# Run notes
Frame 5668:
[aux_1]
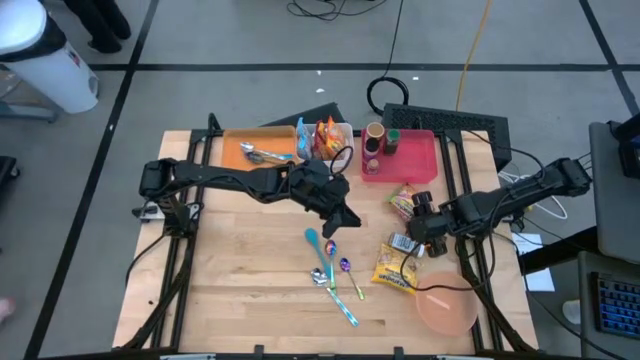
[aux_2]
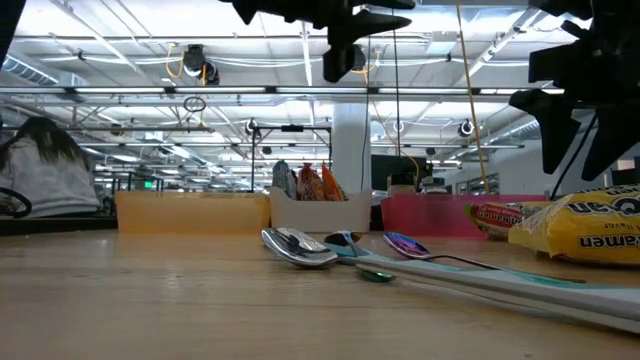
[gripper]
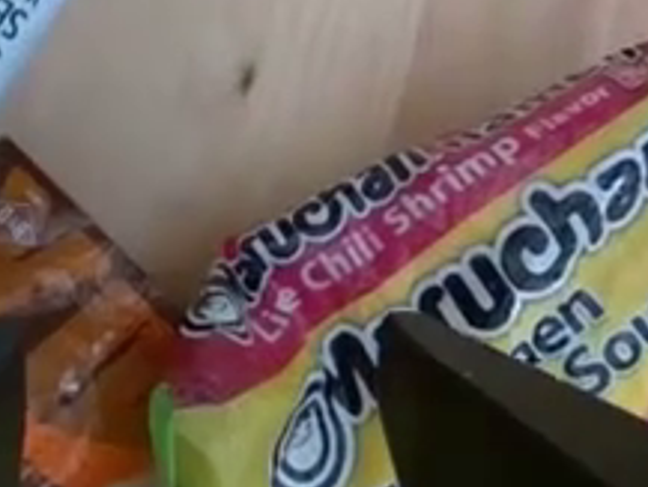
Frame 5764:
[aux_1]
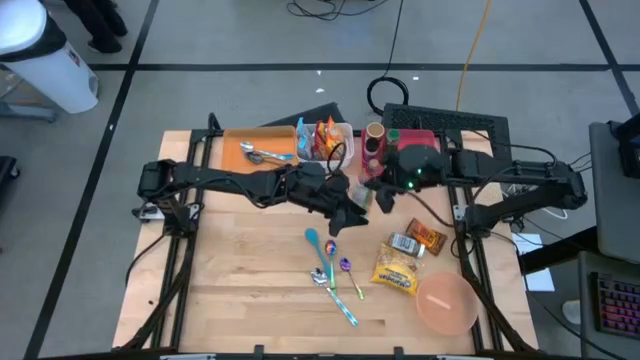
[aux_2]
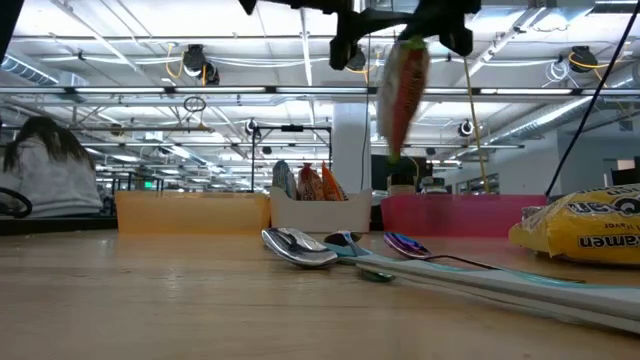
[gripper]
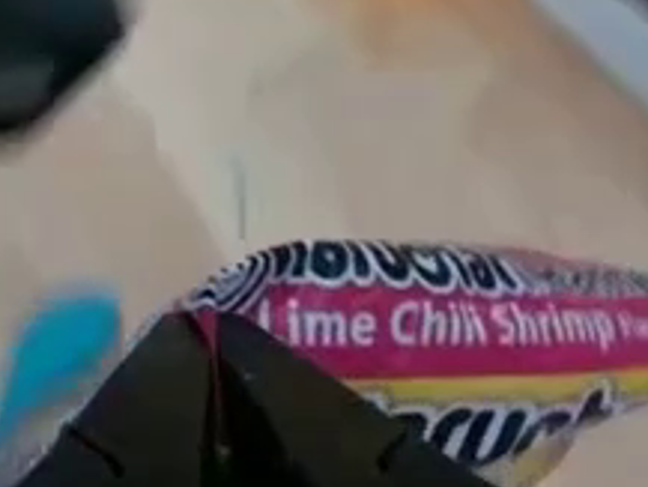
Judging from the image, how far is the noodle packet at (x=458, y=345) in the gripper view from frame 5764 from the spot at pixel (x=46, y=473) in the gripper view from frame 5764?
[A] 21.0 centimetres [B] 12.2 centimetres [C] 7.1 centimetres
[C]
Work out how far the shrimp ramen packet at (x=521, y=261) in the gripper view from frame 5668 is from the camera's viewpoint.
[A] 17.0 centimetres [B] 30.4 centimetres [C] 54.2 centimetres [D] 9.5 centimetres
[A]
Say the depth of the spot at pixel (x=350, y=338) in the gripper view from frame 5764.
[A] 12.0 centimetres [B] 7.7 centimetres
[A]
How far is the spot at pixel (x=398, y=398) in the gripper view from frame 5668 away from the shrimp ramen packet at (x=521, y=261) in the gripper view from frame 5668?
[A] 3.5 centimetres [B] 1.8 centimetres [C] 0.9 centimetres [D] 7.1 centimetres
[D]
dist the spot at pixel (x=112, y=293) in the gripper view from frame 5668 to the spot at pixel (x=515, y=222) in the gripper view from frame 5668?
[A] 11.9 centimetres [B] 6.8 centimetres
[B]
